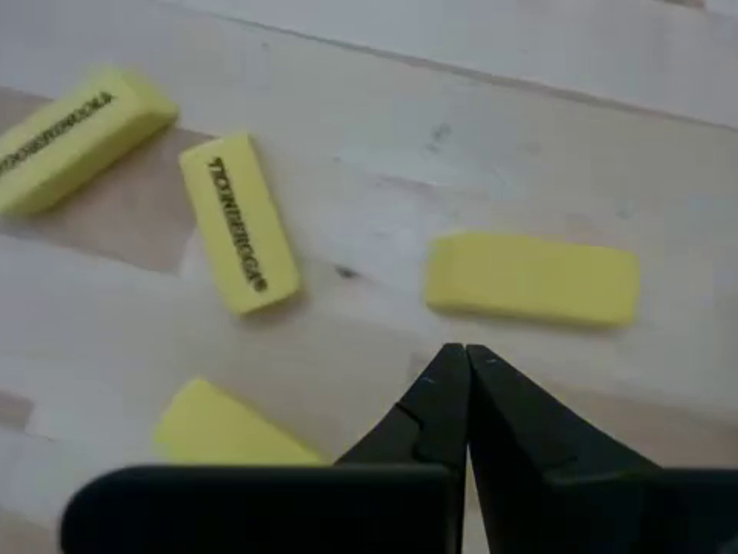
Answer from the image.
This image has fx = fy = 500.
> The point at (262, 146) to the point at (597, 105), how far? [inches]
4.4 inches.
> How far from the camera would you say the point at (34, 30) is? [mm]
182 millimetres.
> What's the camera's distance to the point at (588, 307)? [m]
0.137 metres.
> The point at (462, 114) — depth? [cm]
16.3 centimetres.
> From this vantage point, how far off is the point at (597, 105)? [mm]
160 millimetres.
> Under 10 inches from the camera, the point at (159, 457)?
Yes.
